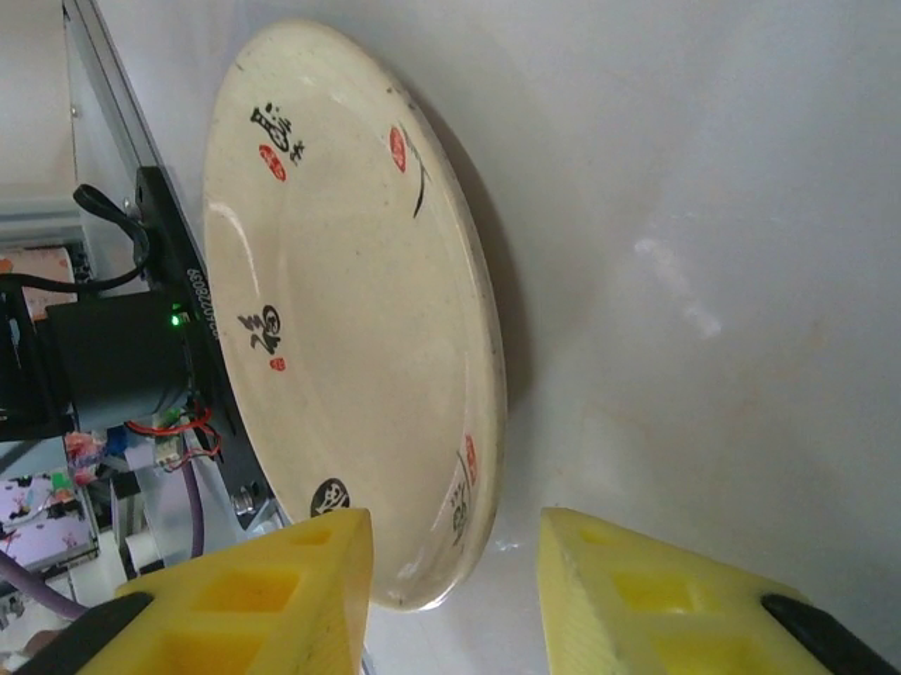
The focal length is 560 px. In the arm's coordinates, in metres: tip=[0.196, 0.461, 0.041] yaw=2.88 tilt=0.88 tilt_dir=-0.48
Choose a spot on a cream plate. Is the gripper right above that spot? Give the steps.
Cream plate: pixel (355, 301)
Where the gripper would land: (495, 513)
Gap right in the picture ≈ -0.068 m
Gap up in the picture ≈ 0.024 m
Picture right, in the arm's axes = (cos(yaw), sin(yaw)) = (cos(2.88), sin(2.88)) = (-0.966, 0.259)
Picture up, in the arm's axes = (-sin(yaw), cos(yaw)) = (-0.259, -0.966)
Move = gap right · picture right + gap up · picture up = -0.068 · (-0.966, 0.259) + 0.024 · (-0.259, -0.966) = (0.059, -0.041) m
Goal = tip + move = (0.196, 0.461) + (0.059, -0.041) = (0.255, 0.420) m
Length of the move = √(0.059² + (-0.041)²) = 0.072 m
Lined up (within 0.02 m)? 0.072 ≥ 0.02, so no
